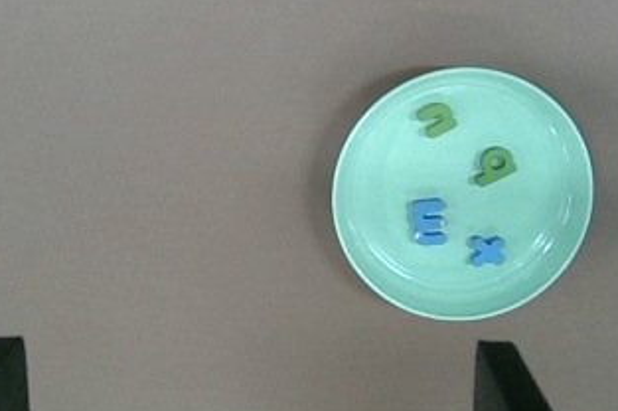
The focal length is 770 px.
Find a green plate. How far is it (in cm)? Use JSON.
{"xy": [461, 186], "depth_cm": 60.5}
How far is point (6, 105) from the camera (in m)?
0.60
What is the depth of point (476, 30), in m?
0.59
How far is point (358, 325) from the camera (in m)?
0.63
